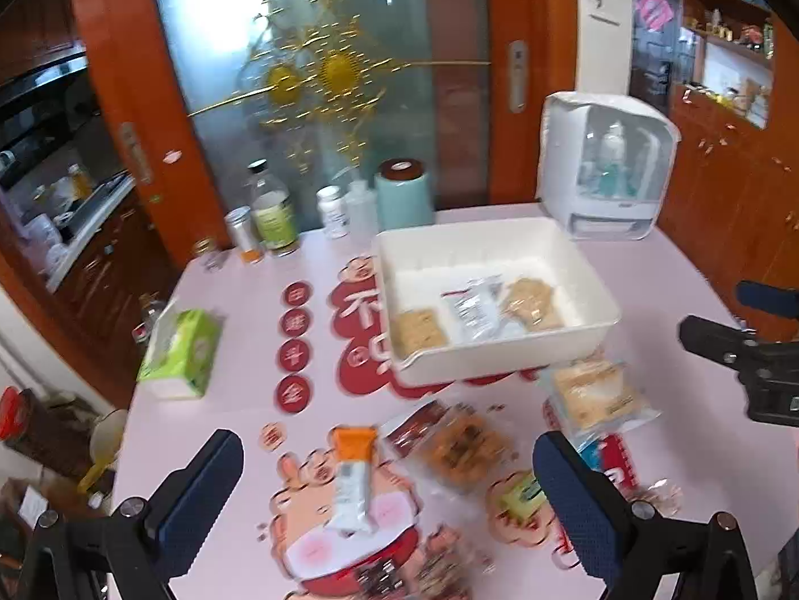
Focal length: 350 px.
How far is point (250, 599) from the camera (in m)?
0.291
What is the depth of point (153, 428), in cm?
44.7
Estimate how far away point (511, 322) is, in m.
0.468
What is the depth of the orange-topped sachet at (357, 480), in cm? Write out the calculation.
Actual size ~ 4.1 cm
Endpoints: (335, 480), (372, 481)
Apparent size = sqrt((372 - 335)**2 + (481 - 480)**2) = 37 px
Distance from the camera = focal length * actual size / apparent size = 350 * 4.1 / 37 = 38.8 cm
